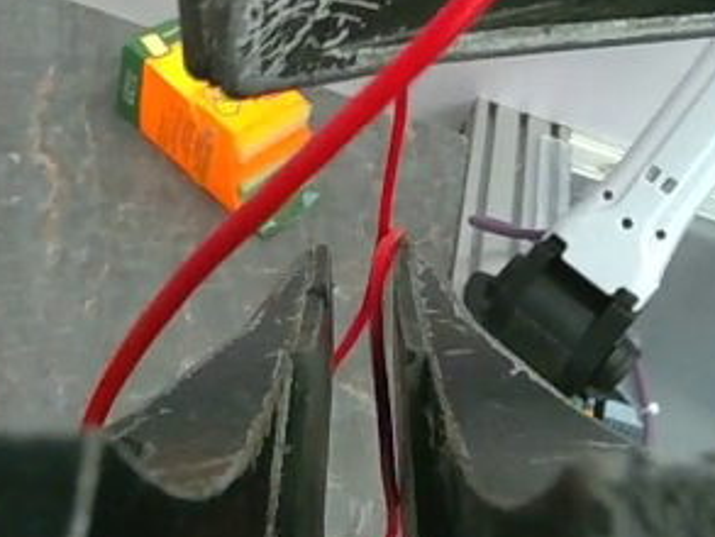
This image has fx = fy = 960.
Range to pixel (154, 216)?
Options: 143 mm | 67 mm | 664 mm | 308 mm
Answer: 664 mm
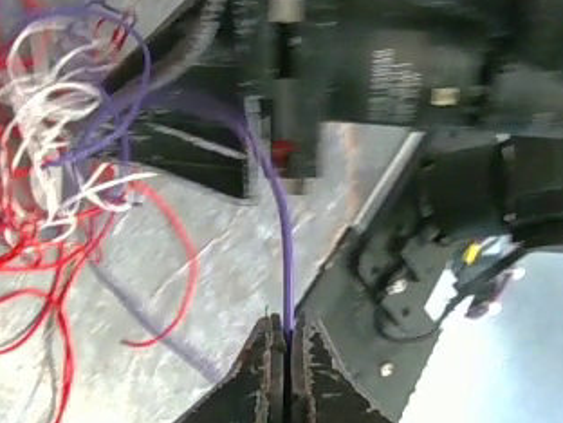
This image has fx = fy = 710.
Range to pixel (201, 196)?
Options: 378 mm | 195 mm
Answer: 378 mm
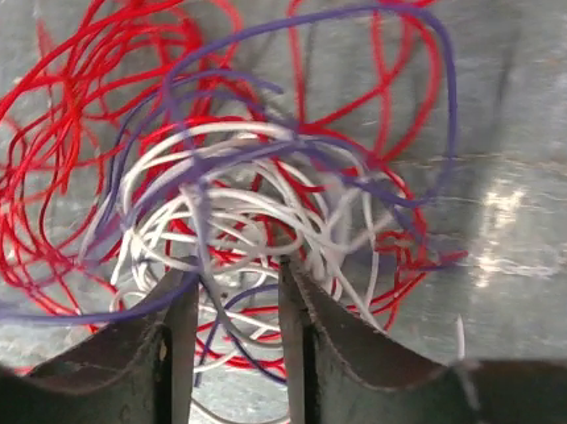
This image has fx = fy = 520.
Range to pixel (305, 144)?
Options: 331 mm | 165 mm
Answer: 165 mm
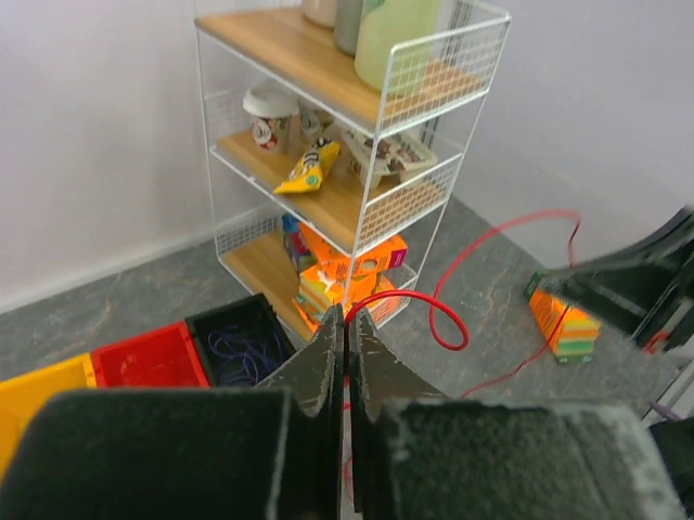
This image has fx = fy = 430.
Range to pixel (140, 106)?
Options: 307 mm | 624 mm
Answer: 624 mm
